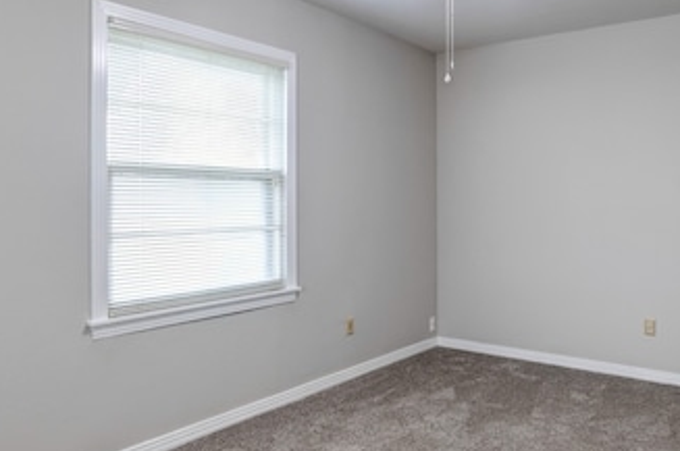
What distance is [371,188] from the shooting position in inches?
178

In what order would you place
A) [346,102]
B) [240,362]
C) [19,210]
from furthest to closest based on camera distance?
1. [346,102]
2. [240,362]
3. [19,210]

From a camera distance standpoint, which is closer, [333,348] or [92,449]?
[92,449]

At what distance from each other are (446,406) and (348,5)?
8.63ft

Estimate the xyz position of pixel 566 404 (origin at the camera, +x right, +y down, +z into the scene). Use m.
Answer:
(1.41, 1.10, 3.70)

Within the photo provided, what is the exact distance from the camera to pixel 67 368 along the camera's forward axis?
2.86 m

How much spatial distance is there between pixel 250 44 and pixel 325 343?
78.2 inches

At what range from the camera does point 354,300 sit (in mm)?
4396

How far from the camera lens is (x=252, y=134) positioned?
3696 millimetres

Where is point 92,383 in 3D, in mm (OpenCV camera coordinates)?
(-1129, 726, 2951)

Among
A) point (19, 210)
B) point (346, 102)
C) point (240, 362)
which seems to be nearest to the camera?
point (19, 210)

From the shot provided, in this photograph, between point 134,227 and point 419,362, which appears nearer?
point 134,227

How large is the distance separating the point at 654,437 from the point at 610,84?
8.02ft

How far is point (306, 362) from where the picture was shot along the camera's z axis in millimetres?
4026

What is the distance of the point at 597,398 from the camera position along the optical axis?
3789 mm

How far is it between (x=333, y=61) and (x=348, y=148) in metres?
0.61

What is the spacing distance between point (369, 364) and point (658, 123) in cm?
268

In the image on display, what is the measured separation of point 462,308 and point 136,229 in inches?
115

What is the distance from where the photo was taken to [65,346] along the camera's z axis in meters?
2.85

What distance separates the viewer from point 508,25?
169 inches

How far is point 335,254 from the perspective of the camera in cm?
424

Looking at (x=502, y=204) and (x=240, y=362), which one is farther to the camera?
(x=502, y=204)

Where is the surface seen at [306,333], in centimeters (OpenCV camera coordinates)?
(-20, 70, 402)
